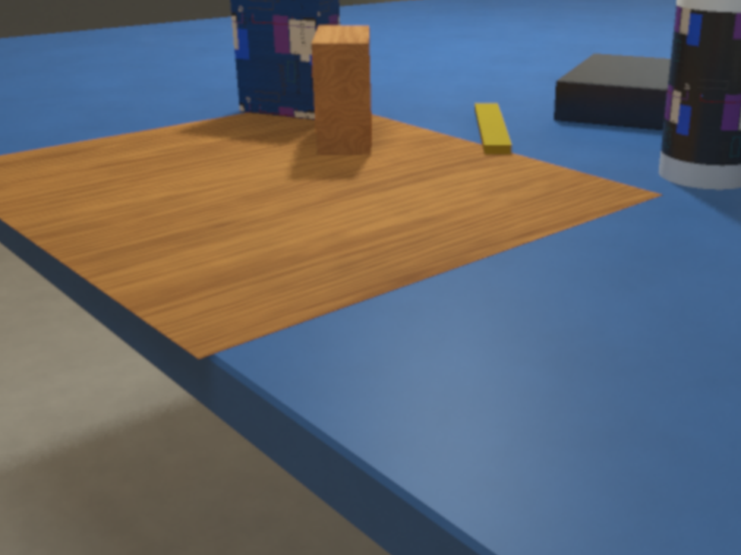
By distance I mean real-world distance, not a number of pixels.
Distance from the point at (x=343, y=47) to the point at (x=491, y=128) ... 0.132 m
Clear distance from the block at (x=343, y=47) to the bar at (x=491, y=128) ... 0.078 m
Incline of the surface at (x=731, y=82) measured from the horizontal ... 90 degrees
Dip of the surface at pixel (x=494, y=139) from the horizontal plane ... 2 degrees
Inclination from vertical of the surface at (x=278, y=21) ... 0 degrees
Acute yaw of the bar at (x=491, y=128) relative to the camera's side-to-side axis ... 87 degrees
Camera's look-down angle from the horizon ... 23 degrees
